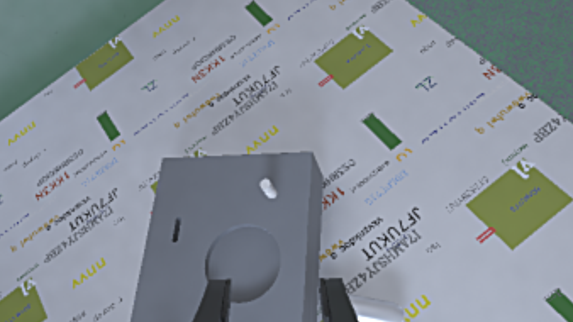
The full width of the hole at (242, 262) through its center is 5.1 centimeters.
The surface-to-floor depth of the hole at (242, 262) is 0.6 centimeters.
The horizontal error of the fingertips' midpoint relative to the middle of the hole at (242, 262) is 6.5 centimeters.
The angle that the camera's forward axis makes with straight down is 29 degrees.
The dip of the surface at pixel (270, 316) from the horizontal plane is 0 degrees.
